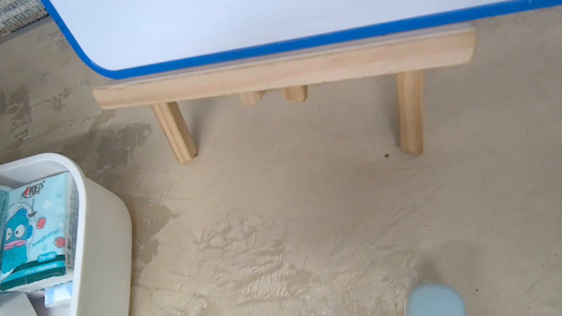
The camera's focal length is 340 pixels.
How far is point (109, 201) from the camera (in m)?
0.26
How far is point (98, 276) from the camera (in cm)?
23.5
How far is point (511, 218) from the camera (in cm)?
21.1
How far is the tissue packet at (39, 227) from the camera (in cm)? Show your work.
Physical size ≈ 7.7 cm
Edge pixels: (35, 289), (43, 178)
Apparent size = √((43 - 35)² + (289 - 178)²) = 111 px
Depth = focal length · physical size / apparent size = 340 · 7.7 / 111 = 23.6 cm
